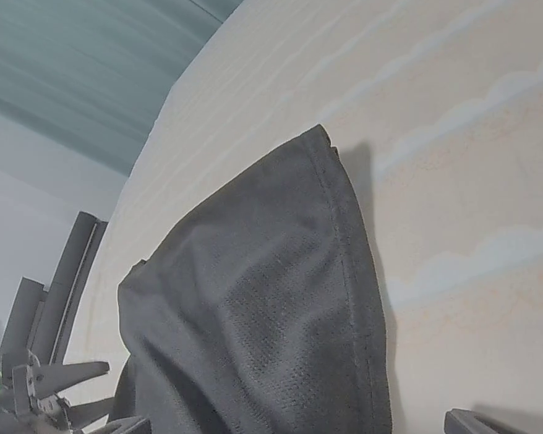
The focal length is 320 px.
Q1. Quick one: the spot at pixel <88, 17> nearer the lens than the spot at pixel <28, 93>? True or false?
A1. True

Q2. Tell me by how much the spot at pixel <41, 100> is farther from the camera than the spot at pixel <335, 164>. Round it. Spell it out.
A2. One hundred seventy-eight centimetres

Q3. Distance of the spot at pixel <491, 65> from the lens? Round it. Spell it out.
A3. Fourteen centimetres

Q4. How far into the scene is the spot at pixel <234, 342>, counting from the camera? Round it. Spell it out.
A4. Fifteen centimetres

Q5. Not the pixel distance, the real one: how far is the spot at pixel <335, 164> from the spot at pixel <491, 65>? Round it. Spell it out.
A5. Ten centimetres

